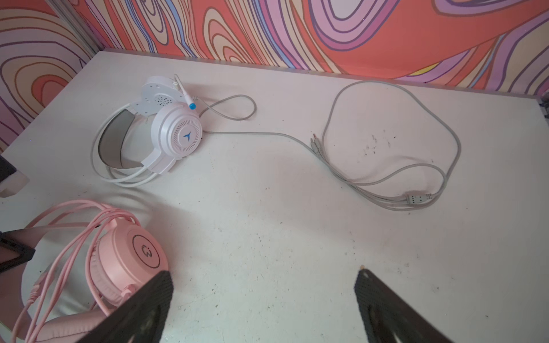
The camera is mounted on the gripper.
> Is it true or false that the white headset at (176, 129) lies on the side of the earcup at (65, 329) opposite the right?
false
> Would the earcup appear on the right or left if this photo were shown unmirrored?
left
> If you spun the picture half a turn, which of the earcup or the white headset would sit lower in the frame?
the white headset
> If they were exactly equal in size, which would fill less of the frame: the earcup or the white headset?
the white headset
